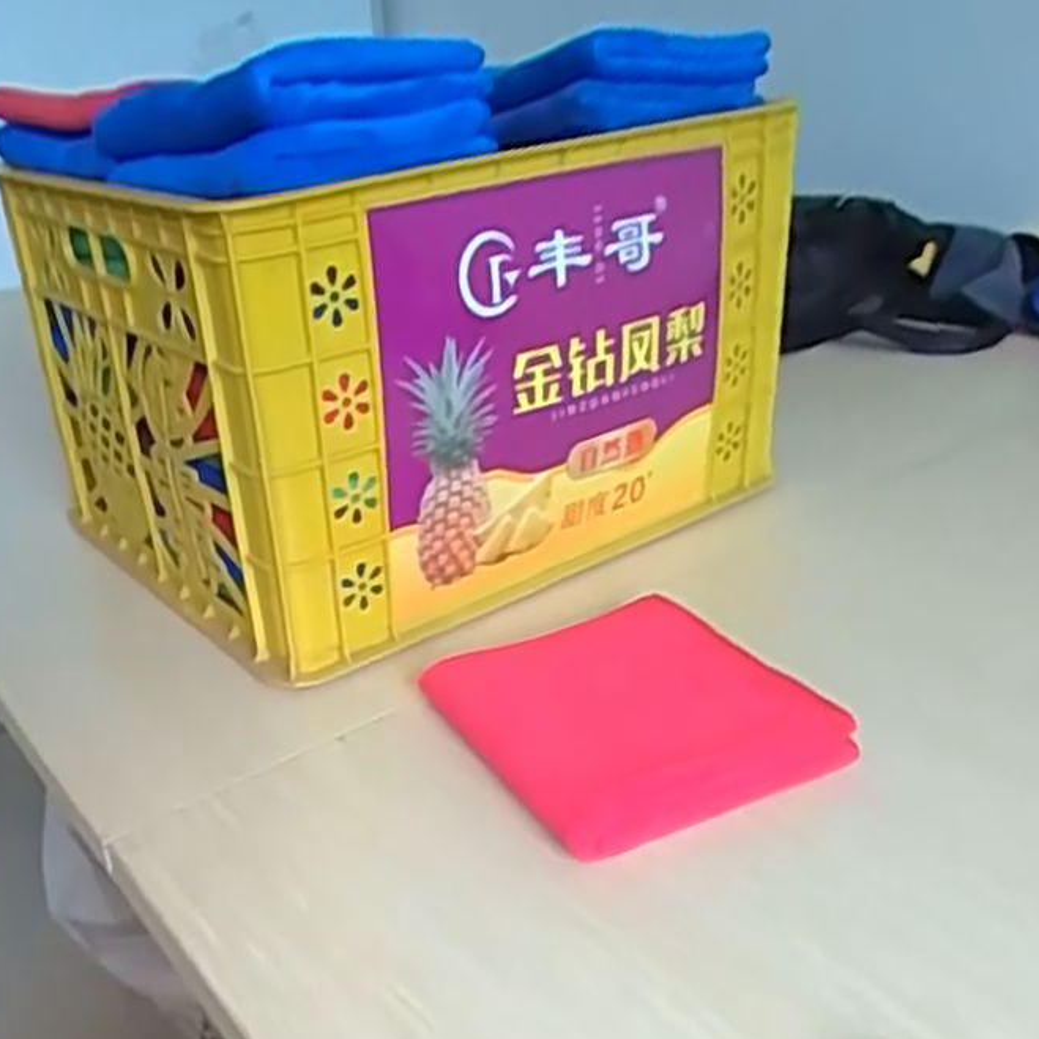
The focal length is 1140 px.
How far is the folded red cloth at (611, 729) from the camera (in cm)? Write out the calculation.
Opposite edges: (420, 676), (856, 756)
Real span ≈ 23.8 cm
Apparent span = √((856 - 420)² + (756 - 676)²) = 443 px
Depth = focal length · real span / apparent span = 1140 · 23.8 / 443 = 61.2 cm
